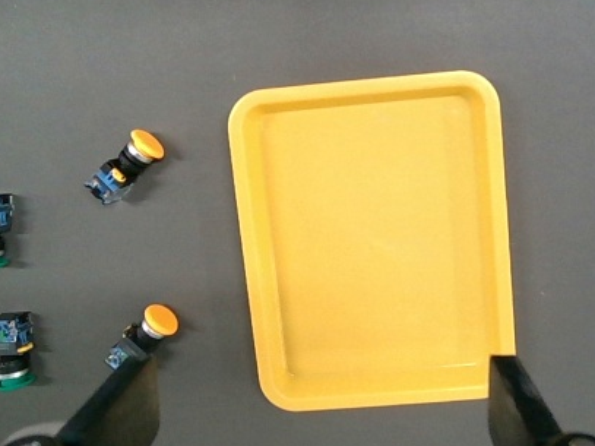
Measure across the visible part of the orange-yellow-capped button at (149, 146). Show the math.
Physical size ≈ 4.1 cm
Endpoints: (133, 130), (161, 159)
Size in pixels = √((161 − 133)² + (159 − 130)²) = 40 px
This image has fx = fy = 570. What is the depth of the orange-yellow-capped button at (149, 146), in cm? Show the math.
Distance = focal length × physical size ÷ size in pixels = 570 × 4.1 ÷ 40 = 58.4 cm
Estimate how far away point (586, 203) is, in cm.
58.3
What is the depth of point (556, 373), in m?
0.607
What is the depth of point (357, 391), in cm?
59.5
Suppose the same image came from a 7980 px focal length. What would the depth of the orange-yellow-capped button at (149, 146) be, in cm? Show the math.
Distance = focal length × physical size ÷ size in pixels = 7980 × 4.1 ÷ 40 = 817.9 cm
